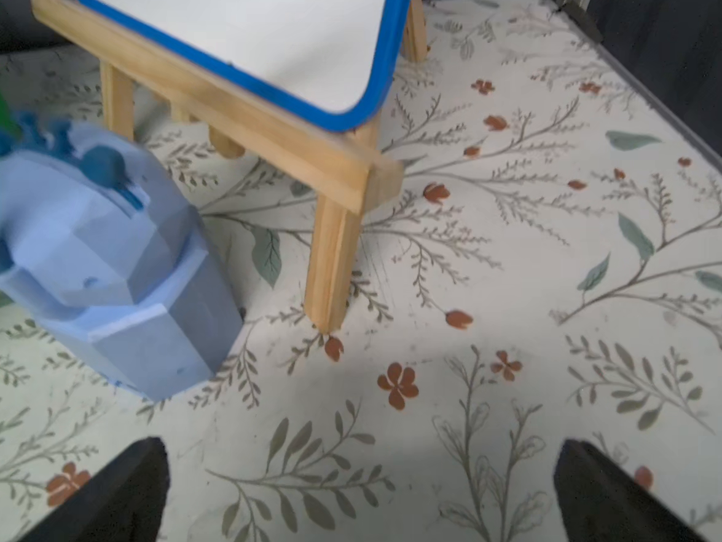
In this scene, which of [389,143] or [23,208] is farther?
[389,143]

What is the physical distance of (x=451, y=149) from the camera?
0.858ft

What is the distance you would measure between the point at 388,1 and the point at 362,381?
136 millimetres

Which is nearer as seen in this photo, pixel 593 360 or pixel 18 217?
pixel 18 217

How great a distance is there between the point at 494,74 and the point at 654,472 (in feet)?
0.849

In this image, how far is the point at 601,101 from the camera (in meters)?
0.285

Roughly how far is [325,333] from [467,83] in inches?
8.49

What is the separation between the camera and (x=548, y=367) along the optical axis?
0.184m

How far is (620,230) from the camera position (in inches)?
8.79

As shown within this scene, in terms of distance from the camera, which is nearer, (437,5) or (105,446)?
(105,446)

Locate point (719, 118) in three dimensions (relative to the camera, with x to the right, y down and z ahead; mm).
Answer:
(270, -107, 296)

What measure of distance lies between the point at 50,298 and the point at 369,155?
0.335ft

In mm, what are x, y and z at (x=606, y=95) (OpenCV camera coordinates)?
(180, -120, 289)

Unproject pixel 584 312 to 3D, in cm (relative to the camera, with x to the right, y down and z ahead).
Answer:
(10.7, 1.8, 19.8)

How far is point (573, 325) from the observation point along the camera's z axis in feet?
0.637

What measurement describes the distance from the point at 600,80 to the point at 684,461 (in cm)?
25.2

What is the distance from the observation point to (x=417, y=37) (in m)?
0.300

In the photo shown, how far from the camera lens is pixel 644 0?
0.338 m

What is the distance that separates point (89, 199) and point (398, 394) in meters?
0.130

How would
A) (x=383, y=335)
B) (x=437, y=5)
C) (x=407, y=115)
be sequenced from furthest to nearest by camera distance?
(x=437, y=5) → (x=407, y=115) → (x=383, y=335)

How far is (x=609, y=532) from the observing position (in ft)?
0.269

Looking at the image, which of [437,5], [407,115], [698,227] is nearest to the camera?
[698,227]

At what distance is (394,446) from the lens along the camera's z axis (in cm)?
16.9
